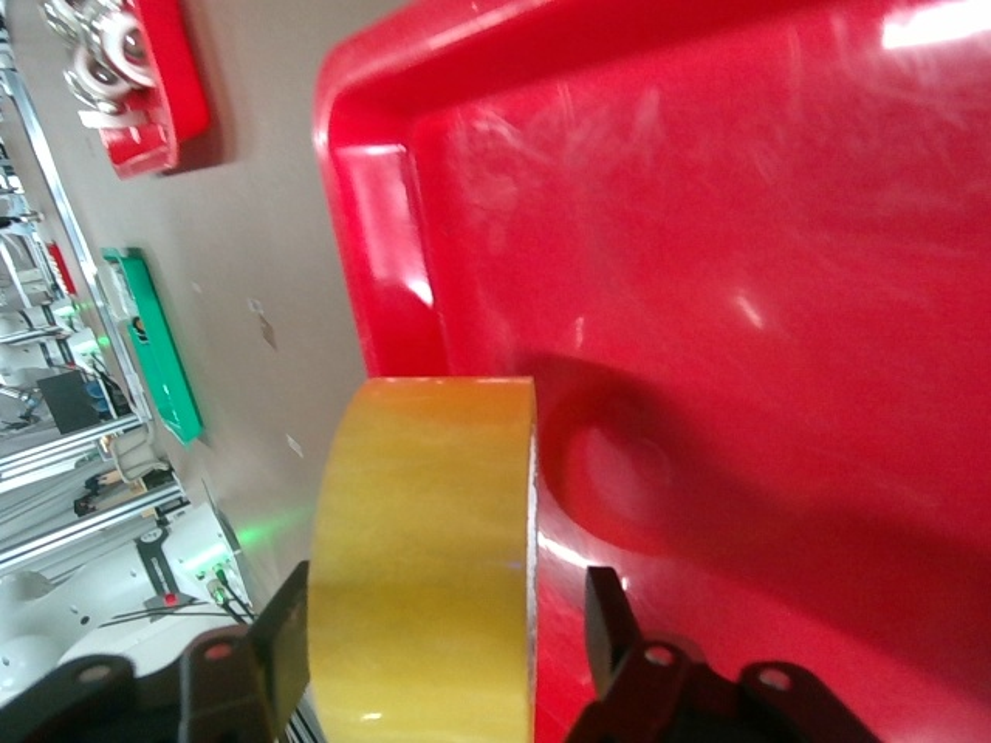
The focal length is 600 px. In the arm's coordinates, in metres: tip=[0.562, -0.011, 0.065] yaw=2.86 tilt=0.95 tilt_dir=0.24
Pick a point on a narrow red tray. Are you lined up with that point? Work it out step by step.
Narrow red tray: at (703, 215)
Spot straight below the gripper: (621, 483)
Error right in the picture ~ 0.015 m
Error up in the picture ~ 0.094 m
Picture right, in the arm's axes = (cos(yaw), sin(yaw)) = (cos(2.86), sin(2.86)) = (-0.961, 0.278)
Picture up, in the arm's axes = (-sin(yaw), cos(yaw)) = (-0.278, -0.961)
Move = error right * picture right + error up * picture up = 0.015 * (-0.961, 0.278) + 0.094 * (-0.278, -0.961) = (-0.041, -0.086) m
New position = tip + move = (0.562, -0.011) + (-0.041, -0.086) = (0.521, -0.097) m
Length of the move = sqrt((-0.041)**2 + (-0.086)**2) = 0.095 m
Lined up (within 0.02 m)? 0.095 >= 0.02, so no
